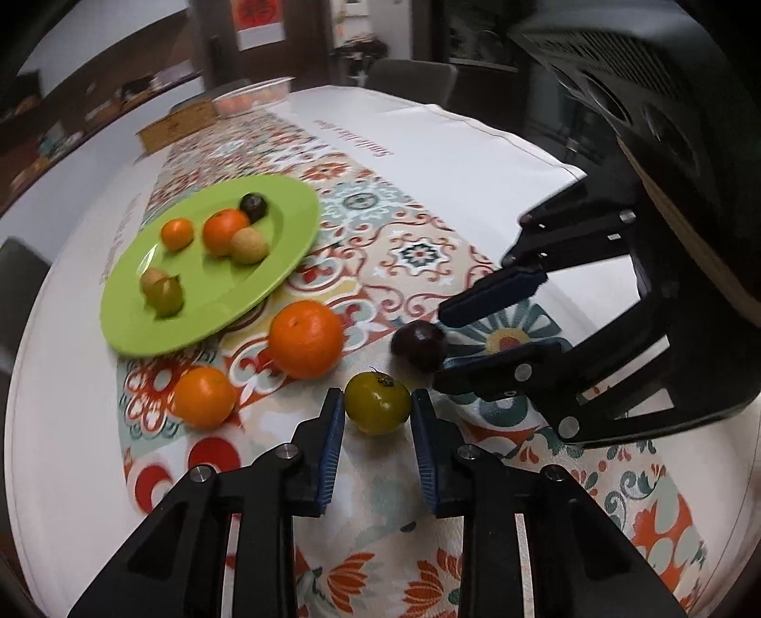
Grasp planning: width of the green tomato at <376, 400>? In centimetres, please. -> About 2.5 cm across.
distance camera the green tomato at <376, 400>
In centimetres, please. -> Looks like 11.2 cm.
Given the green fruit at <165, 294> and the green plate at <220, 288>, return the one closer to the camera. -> The green fruit is in front.
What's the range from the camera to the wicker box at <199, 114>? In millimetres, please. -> Close to 590 mm.
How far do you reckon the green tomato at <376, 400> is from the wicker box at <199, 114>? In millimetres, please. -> Just about 974 mm.
